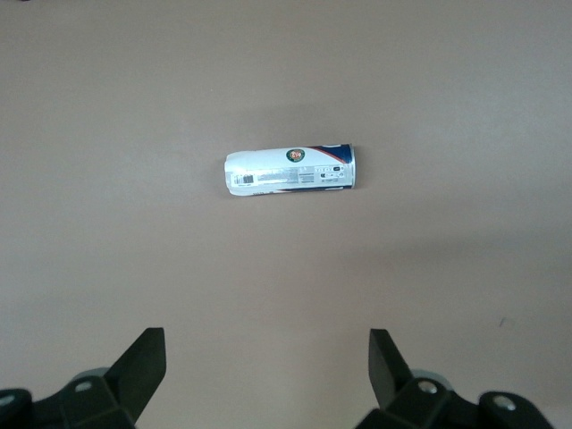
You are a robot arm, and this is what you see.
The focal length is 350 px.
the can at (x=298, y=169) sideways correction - right: 26 mm
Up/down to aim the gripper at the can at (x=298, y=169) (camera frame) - up
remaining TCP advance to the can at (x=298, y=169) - 399 mm
